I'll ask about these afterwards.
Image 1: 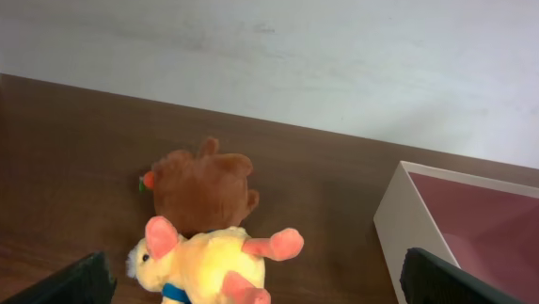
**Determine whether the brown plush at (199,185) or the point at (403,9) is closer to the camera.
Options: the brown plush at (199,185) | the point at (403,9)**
the brown plush at (199,185)

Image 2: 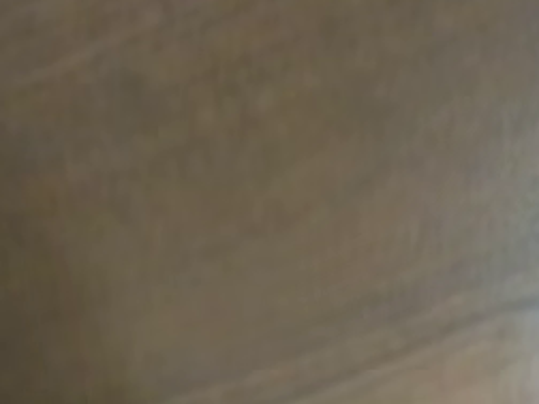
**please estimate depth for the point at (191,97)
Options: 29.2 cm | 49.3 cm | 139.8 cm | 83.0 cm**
29.2 cm

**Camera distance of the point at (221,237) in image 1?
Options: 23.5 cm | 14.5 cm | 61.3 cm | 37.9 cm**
23.5 cm

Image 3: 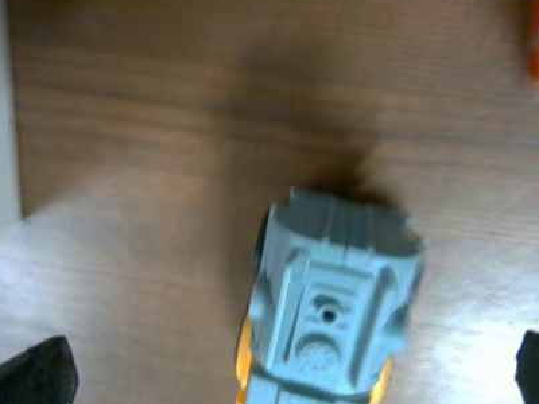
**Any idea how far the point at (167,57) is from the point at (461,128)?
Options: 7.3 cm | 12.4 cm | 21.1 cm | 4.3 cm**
12.4 cm

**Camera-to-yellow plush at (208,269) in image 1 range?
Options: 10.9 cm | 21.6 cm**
21.6 cm

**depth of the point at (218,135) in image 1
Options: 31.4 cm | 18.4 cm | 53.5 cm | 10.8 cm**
53.5 cm

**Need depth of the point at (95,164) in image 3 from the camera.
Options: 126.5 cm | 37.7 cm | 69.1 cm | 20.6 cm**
20.6 cm

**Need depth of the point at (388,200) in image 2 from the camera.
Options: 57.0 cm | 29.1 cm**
29.1 cm

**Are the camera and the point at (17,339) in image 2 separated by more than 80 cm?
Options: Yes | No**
No

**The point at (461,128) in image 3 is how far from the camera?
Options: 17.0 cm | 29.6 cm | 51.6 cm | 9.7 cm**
17.0 cm

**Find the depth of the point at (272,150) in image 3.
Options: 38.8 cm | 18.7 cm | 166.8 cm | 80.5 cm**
18.7 cm

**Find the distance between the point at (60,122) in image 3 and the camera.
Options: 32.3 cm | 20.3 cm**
20.3 cm

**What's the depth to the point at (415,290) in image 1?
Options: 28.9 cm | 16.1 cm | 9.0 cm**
9.0 cm

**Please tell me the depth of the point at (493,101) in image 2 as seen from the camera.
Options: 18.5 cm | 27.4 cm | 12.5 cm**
27.4 cm

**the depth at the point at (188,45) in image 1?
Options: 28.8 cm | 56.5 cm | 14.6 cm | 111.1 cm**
56.5 cm

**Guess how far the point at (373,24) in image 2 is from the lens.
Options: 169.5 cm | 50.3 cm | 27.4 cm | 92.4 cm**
27.4 cm

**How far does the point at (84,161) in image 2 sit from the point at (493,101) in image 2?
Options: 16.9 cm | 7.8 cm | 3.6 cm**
16.9 cm

